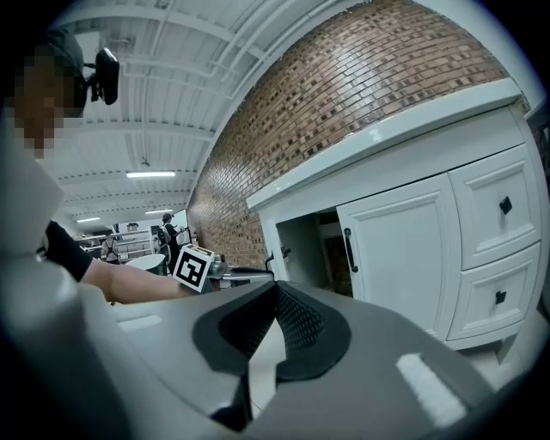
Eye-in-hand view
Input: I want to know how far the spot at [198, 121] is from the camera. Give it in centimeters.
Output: 176.6
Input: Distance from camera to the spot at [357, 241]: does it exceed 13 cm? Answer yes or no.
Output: Yes.
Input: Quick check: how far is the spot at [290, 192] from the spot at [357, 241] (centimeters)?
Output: 27.2
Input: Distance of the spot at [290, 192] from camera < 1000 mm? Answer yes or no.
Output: Yes.
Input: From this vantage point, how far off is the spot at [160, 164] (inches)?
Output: 93.2
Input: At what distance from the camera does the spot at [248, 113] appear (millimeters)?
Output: 1322
